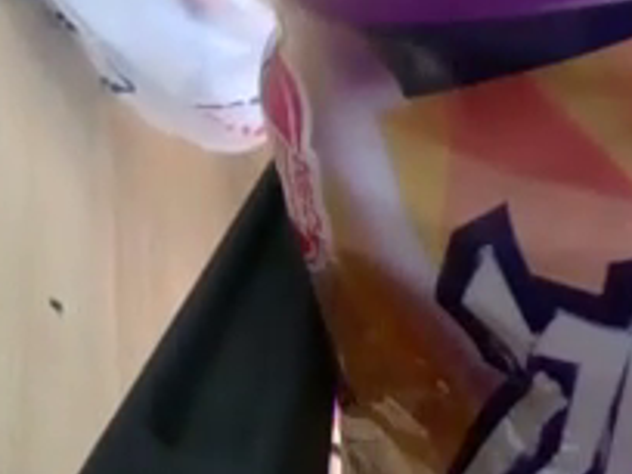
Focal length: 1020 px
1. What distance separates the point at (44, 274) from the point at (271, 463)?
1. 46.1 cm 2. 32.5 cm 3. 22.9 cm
3
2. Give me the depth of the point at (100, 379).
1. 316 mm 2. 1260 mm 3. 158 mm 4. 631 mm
1
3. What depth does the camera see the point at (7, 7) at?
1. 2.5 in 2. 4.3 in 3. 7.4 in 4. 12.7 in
4
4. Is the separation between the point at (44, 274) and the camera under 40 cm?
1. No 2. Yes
2
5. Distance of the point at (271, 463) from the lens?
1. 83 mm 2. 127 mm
1
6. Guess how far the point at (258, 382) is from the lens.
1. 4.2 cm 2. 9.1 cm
2
